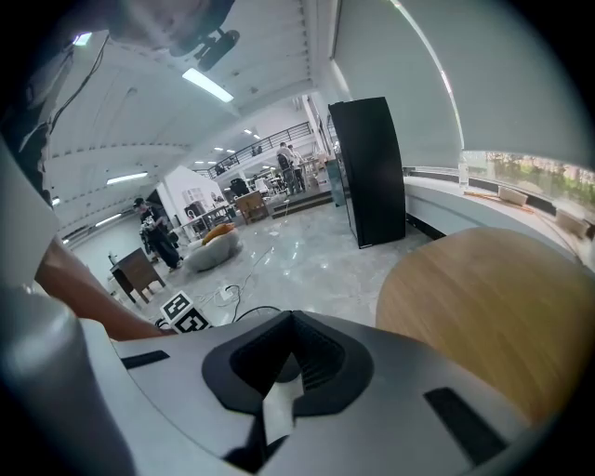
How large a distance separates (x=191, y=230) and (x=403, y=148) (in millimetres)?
5502

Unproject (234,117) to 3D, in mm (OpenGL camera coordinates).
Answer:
(-1478, 3147, -2683)

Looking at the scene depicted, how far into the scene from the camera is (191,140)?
2.80m

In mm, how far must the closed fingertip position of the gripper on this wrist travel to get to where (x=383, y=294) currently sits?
170

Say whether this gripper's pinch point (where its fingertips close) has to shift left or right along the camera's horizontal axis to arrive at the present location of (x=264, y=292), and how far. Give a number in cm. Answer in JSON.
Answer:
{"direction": "left", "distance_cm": 20.5}

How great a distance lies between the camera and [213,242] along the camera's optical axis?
1.53 meters

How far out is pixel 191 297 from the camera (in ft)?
4.02

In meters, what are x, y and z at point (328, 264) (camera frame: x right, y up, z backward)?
(0.265, -0.168, -1.031)

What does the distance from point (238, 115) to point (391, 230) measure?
13.372ft

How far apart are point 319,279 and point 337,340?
2.929ft

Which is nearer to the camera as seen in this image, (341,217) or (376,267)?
(376,267)

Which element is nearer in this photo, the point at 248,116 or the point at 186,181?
the point at 248,116

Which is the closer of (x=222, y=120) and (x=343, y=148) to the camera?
(x=343, y=148)

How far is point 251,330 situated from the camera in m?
0.08

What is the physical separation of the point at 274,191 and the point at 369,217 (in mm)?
4312

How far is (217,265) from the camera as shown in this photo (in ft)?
5.72

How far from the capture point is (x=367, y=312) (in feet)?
1.92

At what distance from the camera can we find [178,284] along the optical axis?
5.360 feet

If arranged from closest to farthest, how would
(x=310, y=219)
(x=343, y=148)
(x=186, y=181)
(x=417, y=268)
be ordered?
(x=417, y=268) → (x=343, y=148) → (x=310, y=219) → (x=186, y=181)

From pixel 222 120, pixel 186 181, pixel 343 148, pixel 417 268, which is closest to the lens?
pixel 417 268

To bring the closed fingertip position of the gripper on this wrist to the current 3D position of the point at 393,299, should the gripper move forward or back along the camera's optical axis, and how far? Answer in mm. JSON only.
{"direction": "forward", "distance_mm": 65}

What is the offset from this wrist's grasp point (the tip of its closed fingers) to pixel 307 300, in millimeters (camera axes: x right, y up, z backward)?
(89, -294, -686)

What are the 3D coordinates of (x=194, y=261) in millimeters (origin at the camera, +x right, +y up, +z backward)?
(-1257, -247, -1564)

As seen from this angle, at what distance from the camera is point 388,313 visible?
15.7cm

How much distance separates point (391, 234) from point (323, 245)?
0.59 metres

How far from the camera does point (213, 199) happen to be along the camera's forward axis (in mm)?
5299

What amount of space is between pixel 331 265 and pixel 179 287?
190.2 centimetres
